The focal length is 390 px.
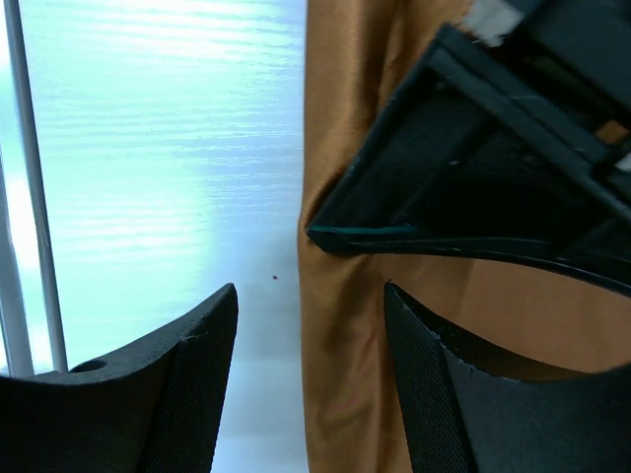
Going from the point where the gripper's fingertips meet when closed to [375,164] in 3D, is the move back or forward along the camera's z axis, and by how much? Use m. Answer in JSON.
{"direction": "back", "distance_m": 0.026}

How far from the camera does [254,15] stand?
147mm

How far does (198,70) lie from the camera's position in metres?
0.149

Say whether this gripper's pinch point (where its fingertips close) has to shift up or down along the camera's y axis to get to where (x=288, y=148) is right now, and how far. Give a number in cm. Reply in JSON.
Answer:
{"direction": "up", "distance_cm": 5.8}

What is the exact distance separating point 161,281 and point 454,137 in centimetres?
12.9

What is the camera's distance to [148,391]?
0.225 feet

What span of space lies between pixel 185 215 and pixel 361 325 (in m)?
0.093

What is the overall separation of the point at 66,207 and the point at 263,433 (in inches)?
5.35

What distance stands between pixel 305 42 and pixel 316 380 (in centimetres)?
14.7

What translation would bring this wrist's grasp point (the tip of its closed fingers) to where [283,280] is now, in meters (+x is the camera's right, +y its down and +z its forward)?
(-0.011, -0.002, 0.023)

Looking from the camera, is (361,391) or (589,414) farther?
(361,391)

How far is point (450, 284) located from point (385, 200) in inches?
2.92

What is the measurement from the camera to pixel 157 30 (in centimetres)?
14.4

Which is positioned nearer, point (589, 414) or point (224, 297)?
point (589, 414)

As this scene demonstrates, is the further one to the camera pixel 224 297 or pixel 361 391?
pixel 361 391

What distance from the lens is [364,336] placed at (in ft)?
0.594

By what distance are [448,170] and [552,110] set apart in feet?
0.102

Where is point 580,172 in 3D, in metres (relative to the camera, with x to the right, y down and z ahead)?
(0.060, -0.015, 0.086)

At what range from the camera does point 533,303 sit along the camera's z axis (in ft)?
0.614

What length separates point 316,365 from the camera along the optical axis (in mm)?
179

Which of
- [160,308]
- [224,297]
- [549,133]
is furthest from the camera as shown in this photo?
[160,308]

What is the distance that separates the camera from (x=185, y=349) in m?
0.088

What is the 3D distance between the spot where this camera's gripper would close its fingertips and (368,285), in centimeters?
3.8

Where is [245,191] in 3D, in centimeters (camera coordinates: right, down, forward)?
(-2.8, -1.9, 16.1)

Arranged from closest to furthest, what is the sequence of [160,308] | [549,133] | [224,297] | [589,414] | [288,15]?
[589,414] → [549,133] → [224,297] → [288,15] → [160,308]

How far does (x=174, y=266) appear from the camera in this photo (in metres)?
0.165

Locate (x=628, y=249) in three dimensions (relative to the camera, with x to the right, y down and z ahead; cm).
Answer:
(7.8, 0.3, 9.5)
